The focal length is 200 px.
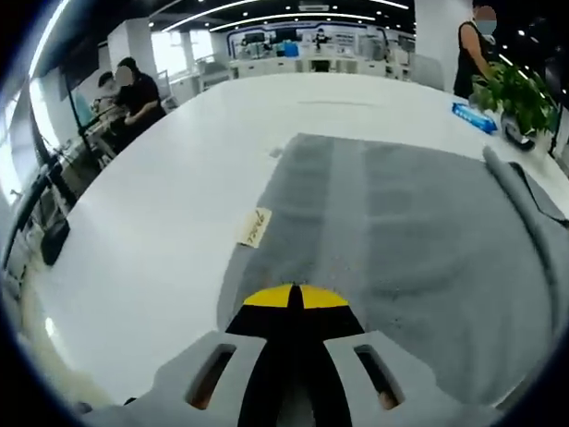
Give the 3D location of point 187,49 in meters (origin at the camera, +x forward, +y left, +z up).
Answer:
(3.109, 2.460, 3.985)

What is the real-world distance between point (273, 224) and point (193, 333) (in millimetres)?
110

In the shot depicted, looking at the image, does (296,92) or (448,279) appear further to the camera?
(296,92)

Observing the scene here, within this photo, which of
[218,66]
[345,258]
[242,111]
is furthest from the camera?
[218,66]

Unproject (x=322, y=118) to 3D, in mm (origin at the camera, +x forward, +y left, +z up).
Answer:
(329, -70, 175)

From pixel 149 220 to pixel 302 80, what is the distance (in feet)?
2.444

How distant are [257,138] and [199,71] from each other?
2.645 metres

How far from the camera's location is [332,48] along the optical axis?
2.171 metres

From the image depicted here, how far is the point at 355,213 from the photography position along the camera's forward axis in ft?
0.547

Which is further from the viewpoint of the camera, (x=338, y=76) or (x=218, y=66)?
(x=218, y=66)

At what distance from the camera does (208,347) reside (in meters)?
0.054

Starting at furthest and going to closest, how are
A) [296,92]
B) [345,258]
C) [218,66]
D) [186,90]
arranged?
1. [186,90]
2. [218,66]
3. [296,92]
4. [345,258]

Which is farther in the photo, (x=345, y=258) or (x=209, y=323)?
(x=345, y=258)

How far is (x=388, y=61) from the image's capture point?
6.891 ft

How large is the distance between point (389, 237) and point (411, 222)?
31mm

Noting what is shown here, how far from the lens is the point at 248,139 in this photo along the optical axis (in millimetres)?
294

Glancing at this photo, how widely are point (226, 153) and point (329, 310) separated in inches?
9.79

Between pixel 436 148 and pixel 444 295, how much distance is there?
253mm

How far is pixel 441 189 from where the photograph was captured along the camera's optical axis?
0.569ft

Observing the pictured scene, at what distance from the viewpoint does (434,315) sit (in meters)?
0.093

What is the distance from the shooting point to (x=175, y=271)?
143 millimetres

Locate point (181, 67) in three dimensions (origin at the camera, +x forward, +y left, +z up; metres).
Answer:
(3.243, 2.529, 3.425)

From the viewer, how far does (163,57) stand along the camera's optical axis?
2.663 metres
